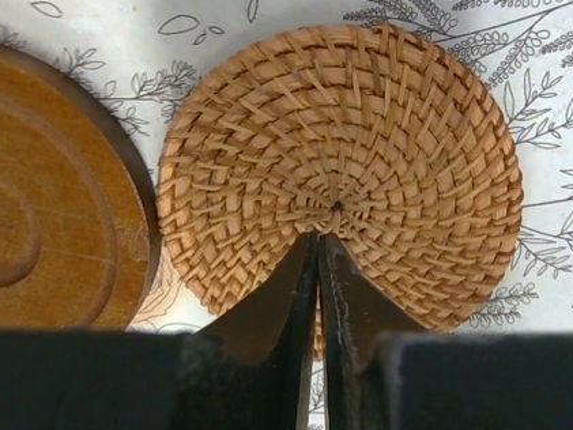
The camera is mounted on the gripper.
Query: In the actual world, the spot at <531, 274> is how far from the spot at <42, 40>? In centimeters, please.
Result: Approximately 16.0 cm
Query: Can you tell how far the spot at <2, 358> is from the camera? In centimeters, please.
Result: Approximately 3.5 cm
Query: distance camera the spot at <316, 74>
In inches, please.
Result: Approximately 5.5 in
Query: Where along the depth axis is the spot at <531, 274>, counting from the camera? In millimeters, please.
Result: Approximately 164 mm
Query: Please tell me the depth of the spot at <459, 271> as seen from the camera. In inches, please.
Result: Approximately 6.3 in
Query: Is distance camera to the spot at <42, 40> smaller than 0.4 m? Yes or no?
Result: Yes
